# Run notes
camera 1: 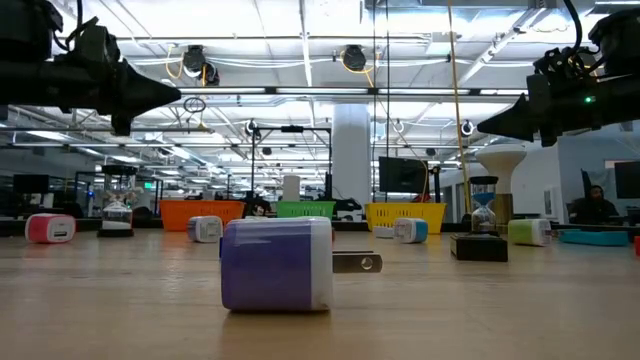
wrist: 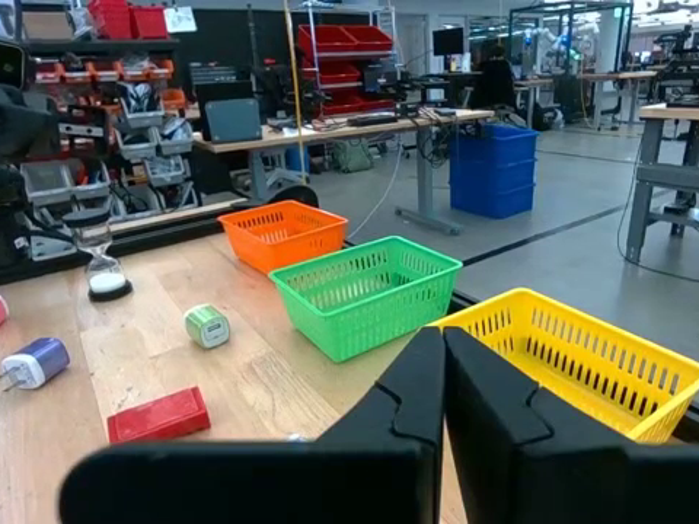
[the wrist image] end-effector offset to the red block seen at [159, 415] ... Left: 172 mm; down: 154 mm; forward: 172 mm
